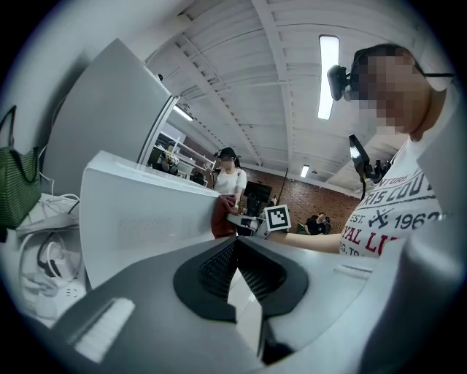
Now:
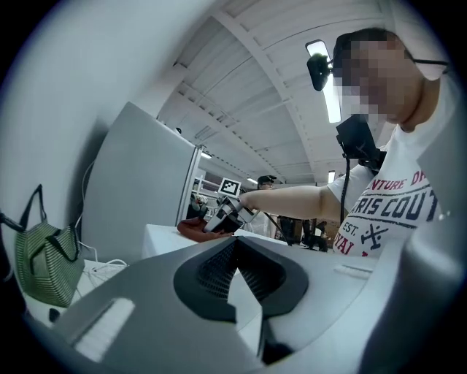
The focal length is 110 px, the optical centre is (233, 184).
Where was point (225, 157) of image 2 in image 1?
[207, 124]
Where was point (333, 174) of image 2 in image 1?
[306, 169]
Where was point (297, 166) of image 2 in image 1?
[276, 151]
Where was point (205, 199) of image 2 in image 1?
[176, 161]
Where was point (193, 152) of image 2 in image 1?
[167, 100]
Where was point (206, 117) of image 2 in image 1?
[197, 76]
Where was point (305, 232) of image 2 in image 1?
hidden
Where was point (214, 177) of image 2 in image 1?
[193, 144]
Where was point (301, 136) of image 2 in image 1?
[287, 122]
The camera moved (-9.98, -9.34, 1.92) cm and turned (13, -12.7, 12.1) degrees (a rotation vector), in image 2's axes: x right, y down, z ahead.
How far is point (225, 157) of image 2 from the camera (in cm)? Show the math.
In image 1: (207, 124)
Lens distortion: too large to triangulate
Depth ≈ 409.2 cm
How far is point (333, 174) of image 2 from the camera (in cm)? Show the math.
In image 1: (306, 169)
Lens distortion: too large to triangulate
Depth ≈ 272.7 cm
